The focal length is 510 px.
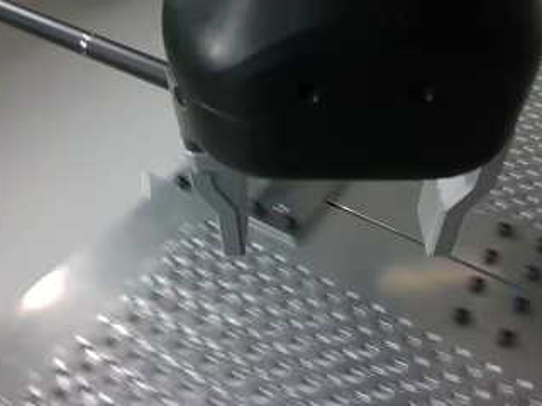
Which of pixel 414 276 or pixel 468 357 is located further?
pixel 414 276

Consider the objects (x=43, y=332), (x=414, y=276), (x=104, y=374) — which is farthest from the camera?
(x=414, y=276)

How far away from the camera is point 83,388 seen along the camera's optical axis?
307 mm

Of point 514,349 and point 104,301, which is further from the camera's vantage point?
point 104,301

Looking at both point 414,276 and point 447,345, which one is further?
point 414,276

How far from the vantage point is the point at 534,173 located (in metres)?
0.428

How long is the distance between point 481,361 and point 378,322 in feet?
0.221

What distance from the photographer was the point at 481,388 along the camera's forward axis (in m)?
0.302

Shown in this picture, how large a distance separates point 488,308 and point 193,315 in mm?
197

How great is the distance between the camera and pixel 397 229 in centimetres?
38.8

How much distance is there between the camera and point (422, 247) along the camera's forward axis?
376 mm

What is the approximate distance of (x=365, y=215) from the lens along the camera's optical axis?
15.65 inches

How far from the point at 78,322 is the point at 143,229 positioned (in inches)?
3.27

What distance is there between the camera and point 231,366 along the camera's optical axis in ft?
1.030

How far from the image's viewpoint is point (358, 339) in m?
0.325

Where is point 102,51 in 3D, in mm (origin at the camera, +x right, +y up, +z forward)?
(-195, 176, 617)

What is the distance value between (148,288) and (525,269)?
266 mm

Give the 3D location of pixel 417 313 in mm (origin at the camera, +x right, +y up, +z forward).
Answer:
(98, -74, 337)

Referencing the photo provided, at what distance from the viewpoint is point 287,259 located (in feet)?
1.211

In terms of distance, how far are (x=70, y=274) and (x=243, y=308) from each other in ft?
0.404

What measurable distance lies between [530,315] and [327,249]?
0.144m

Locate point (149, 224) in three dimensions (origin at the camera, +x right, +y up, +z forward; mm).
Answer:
(-91, -16, 394)

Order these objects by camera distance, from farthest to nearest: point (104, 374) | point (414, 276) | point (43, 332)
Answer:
point (414, 276)
point (43, 332)
point (104, 374)
